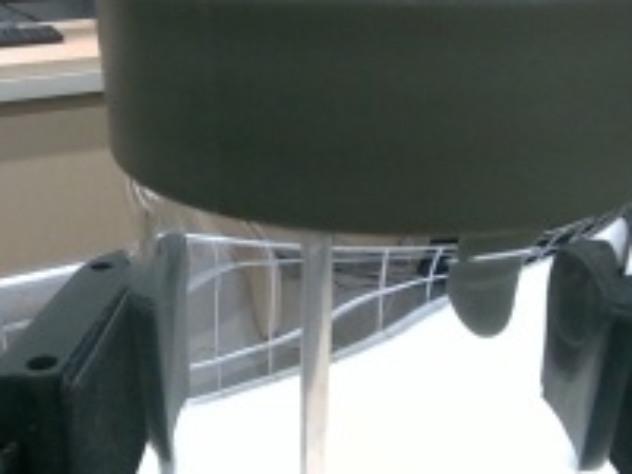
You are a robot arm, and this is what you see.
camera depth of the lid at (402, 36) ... 51 mm
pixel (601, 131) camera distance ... 57 mm
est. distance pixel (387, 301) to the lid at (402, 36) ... 23 mm
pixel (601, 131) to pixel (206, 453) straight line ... 51 mm
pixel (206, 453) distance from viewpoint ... 74 mm
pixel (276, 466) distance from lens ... 70 mm
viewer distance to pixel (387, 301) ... 61 mm
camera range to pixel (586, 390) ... 71 mm
